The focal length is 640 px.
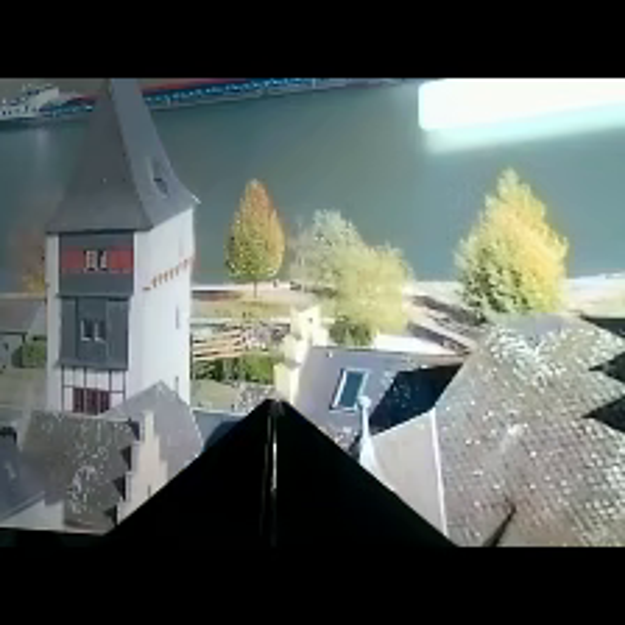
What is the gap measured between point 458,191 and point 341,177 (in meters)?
0.073

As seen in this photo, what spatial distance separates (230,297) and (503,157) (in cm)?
19.1

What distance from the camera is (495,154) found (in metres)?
0.372

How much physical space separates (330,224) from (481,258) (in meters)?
0.096

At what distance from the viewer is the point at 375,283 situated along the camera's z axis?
39.8 centimetres

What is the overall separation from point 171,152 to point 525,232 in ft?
0.804

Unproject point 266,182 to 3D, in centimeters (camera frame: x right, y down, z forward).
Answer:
(-0.3, -11.0, 42.5)

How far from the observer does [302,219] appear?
1.368 ft

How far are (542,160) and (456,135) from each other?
0.052m

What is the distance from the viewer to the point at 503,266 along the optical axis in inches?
14.48

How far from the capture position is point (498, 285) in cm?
36.8

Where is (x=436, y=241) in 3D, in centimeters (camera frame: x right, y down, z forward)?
(9.9, -6.4, 38.4)

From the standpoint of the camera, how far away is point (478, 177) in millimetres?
375

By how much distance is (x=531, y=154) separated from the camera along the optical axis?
365 mm

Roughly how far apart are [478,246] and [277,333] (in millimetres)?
136

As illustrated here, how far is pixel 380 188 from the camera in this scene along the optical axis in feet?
1.303

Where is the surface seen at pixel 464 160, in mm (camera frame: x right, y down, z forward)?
(114, -111, 379)

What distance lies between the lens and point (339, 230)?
1.336 feet
